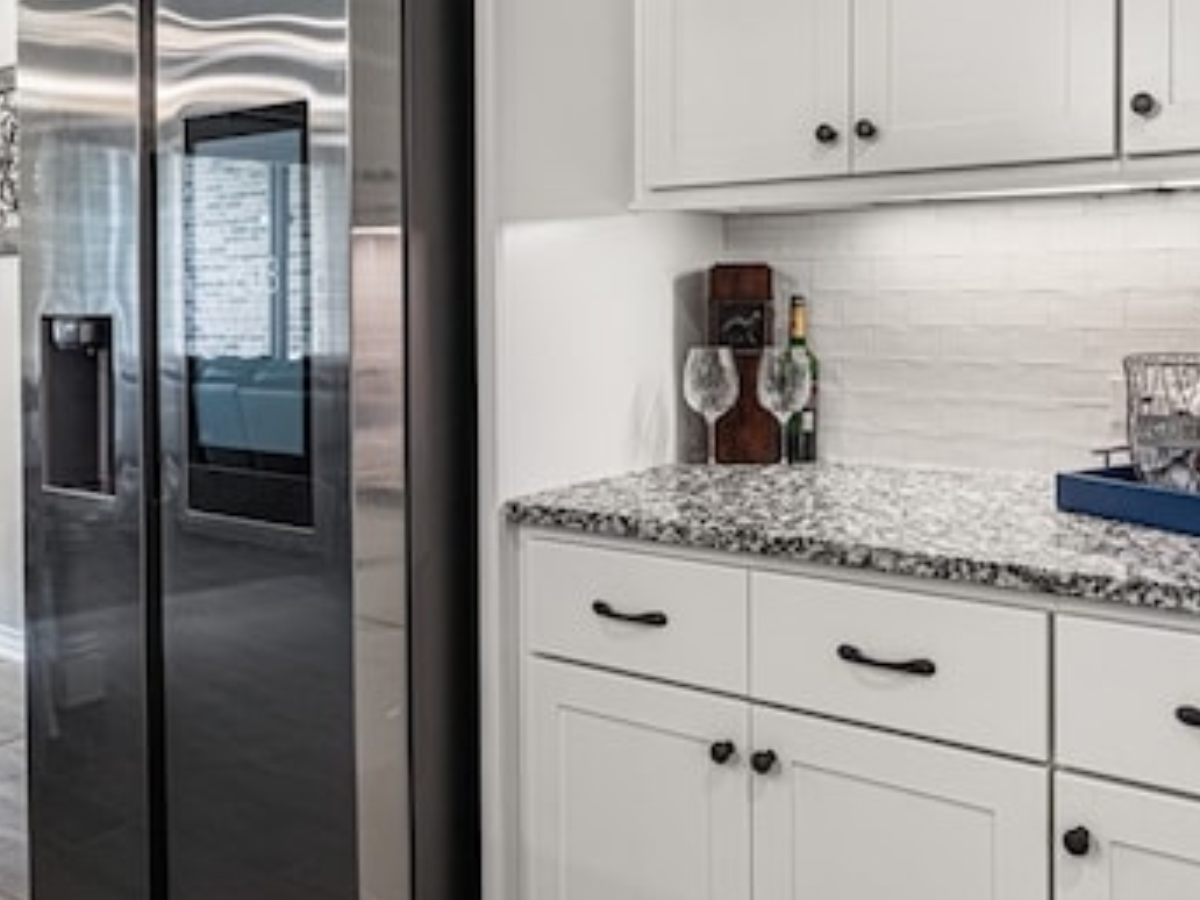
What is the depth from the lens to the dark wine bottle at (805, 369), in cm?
242.6
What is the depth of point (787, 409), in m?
2.336
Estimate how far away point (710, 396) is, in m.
2.279
